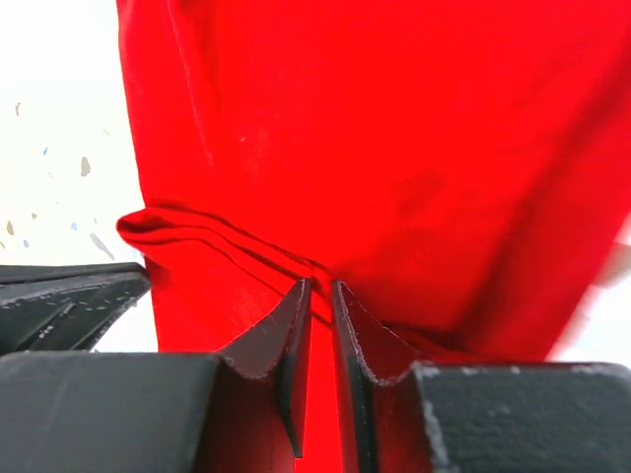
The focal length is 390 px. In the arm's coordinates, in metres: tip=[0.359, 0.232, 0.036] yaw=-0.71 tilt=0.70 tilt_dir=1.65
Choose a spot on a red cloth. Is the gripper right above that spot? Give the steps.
Red cloth: at (426, 153)
Going straight down, the gripper lands at: (332, 278)
Gap right in the picture ≈ 0.032 m
Gap up in the picture ≈ 0.053 m
Picture right, in the arm's axes = (cos(yaw), sin(yaw)) = (cos(-0.71), sin(-0.71)) = (0.758, -0.652)
Picture up, in the arm's axes = (-sin(yaw), cos(yaw)) = (0.652, 0.758)
Move = gap right * picture right + gap up * picture up = 0.032 * (0.758, -0.652) + 0.053 * (0.652, 0.758) = (0.059, 0.019) m
Target = tip + move = (0.359, 0.232) + (0.059, 0.019) = (0.418, 0.251) m
Length of the move = sqrt(0.059^2 + 0.019^2) = 0.062 m
Lined up (within 0.02 m)? 0.062 >= 0.02, so no
